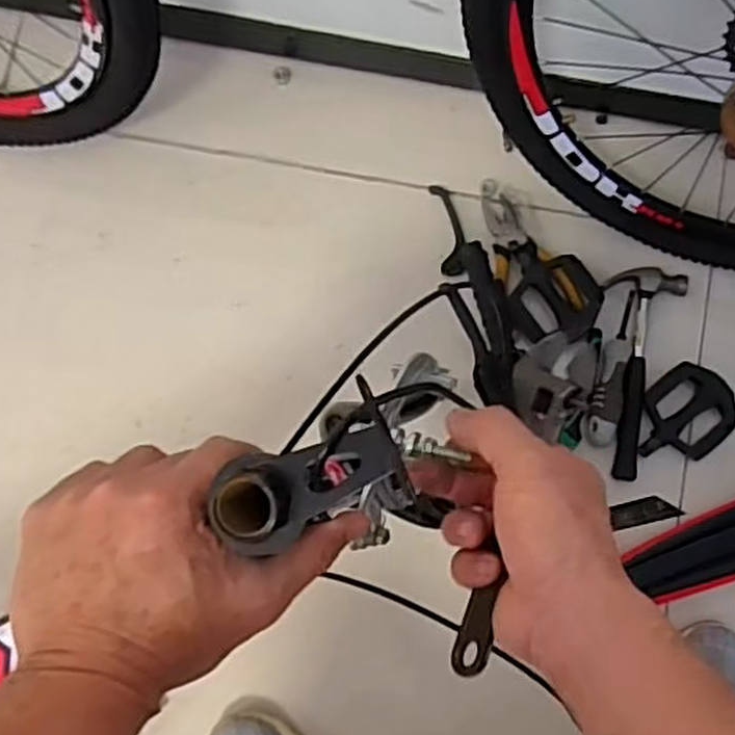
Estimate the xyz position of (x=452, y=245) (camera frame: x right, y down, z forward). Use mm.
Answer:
(98, -127, 843)

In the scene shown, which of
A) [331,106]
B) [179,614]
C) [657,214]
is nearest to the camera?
[179,614]

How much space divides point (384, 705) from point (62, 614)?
514 mm

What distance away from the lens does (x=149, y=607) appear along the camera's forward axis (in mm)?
358

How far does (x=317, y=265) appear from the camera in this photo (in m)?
0.875

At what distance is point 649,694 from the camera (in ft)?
0.954

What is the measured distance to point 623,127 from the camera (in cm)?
82.3

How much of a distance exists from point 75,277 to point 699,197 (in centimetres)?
67.0

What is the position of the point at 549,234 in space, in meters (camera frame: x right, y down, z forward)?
(0.199, -0.140, 0.823)

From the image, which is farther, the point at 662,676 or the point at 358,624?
the point at 358,624

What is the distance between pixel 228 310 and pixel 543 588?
2.038 feet

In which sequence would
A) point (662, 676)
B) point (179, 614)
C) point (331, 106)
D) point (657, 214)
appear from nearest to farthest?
point (662, 676)
point (179, 614)
point (657, 214)
point (331, 106)

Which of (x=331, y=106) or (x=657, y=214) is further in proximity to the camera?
(x=331, y=106)

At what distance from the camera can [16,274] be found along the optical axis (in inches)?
37.03

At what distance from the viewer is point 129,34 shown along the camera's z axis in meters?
0.760

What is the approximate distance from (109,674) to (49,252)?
0.678m

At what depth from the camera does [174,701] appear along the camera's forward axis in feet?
2.762

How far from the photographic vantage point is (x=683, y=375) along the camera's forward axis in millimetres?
758

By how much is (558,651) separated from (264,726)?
53.4 centimetres

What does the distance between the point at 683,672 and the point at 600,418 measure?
19.52 inches

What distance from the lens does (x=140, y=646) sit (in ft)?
1.163

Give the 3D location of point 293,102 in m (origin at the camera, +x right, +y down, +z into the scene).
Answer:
(-0.066, -0.282, 0.904)

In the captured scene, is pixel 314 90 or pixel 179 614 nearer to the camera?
pixel 179 614
